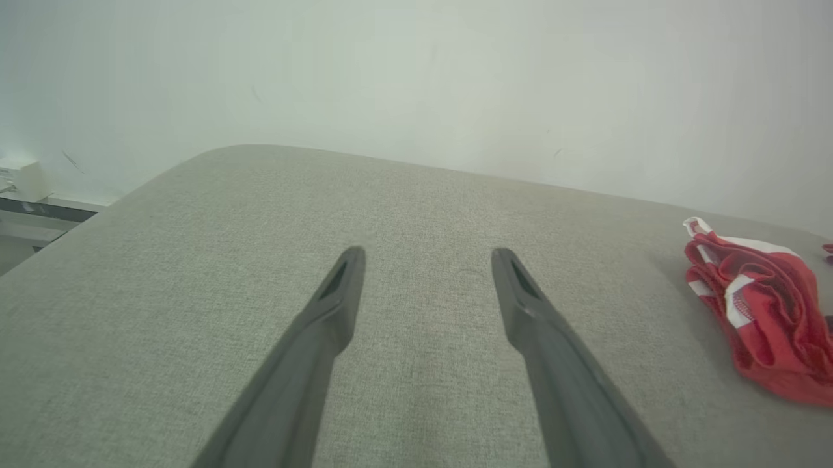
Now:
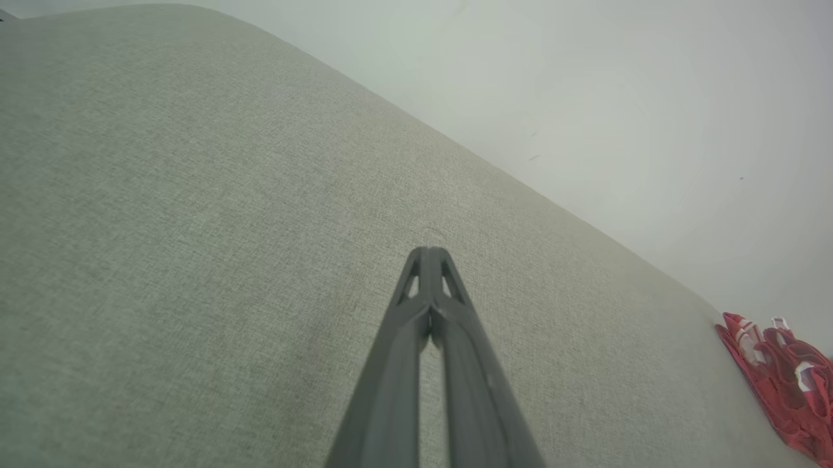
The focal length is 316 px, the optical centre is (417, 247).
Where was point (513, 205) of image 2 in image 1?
[545, 214]
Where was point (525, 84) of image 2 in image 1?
[519, 93]
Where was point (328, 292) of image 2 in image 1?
[385, 368]
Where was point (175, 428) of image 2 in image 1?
out of view
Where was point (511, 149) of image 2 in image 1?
[530, 155]
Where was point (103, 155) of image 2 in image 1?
[176, 306]
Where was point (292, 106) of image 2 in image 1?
[313, 205]
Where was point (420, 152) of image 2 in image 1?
[437, 199]
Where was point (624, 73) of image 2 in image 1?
[613, 42]
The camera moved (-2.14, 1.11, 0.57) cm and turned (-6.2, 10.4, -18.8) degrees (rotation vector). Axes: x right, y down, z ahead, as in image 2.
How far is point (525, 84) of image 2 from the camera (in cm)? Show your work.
Match in image 1: (519, 93)
Lens distortion: small
With the camera's turn undone = (519, 93) rotated by (6.2, -10.4, 18.8) degrees = (512, 92)
Disparity in x = 512 - 525 = -13 px
Pixels from centre = 512 - 417 = 95 px
Depth = (focal length × move right - pixels from centre × move ahead) / disparity = (316 × (-2.14) - 95 × 0.57) / (-13) = (-676.24 - 54.15) / (-13) = -730.39 / (-13) = 56.2 cm
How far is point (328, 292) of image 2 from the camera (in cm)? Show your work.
Match in image 1: (385, 368)
Lens distortion: small
With the camera's turn undone = (385, 368) rotated by (6.2, -10.4, 18.8) degrees = (295, 309)
Disparity in x = 295 - 328 = -33 px
Pixels from centre = 295 - 417 = -122 px
Depth = (focal length × move right - pixels from centre × move ahead) / disparity = (316 × (-2.14) - (-122) × 0.57) / (-33) = (-676.24 - (-69.54)) / (-33) = -606.7 / (-33) = 18.4 cm
